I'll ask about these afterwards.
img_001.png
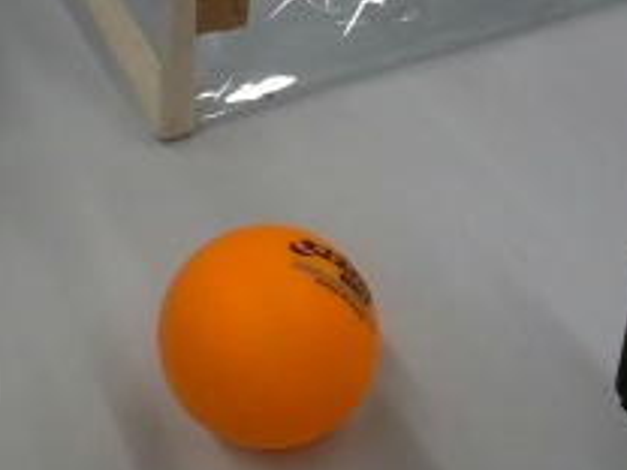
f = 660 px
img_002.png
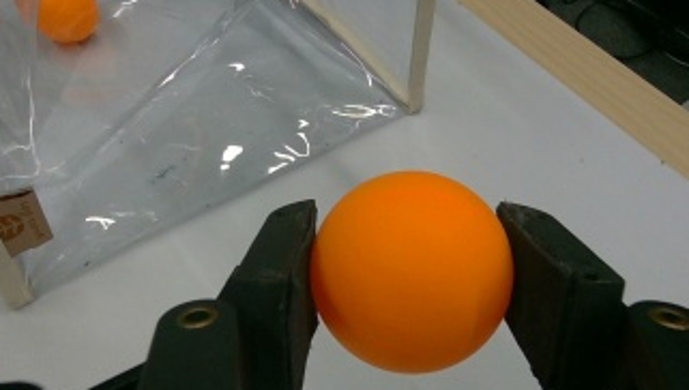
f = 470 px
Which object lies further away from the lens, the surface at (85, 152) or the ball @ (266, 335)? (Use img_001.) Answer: The surface at (85, 152)
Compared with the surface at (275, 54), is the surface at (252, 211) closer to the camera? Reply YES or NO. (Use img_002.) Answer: YES
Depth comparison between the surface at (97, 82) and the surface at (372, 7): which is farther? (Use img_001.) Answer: The surface at (372, 7)
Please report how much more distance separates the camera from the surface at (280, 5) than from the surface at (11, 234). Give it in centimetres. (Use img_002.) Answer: Around 16.1 cm
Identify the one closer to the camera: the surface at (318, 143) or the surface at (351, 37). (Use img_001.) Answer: The surface at (318, 143)
